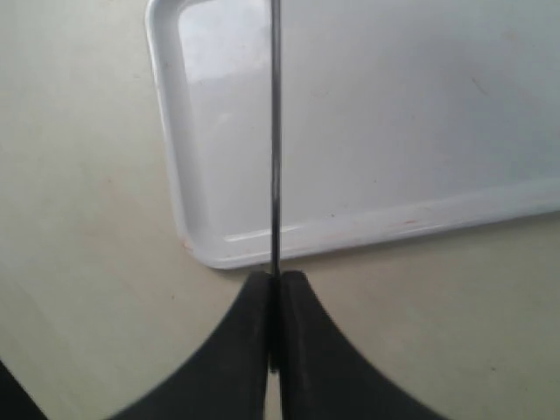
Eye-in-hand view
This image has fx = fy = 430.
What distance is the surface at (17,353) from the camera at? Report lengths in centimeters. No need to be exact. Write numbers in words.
Twenty-nine centimetres.

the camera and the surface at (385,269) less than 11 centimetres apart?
No.

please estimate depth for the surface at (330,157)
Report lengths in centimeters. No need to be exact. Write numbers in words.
Twenty-six centimetres.

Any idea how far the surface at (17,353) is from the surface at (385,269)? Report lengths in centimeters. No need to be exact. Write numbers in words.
Twenty-four centimetres.

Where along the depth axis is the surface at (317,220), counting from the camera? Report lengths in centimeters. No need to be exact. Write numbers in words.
Twenty-five centimetres.

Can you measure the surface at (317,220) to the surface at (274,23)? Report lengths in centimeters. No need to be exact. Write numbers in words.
Thirteen centimetres.

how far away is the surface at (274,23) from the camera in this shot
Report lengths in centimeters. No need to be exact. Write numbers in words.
Twenty-seven centimetres.

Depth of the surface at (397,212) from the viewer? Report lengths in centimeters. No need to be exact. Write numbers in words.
Twenty-five centimetres.

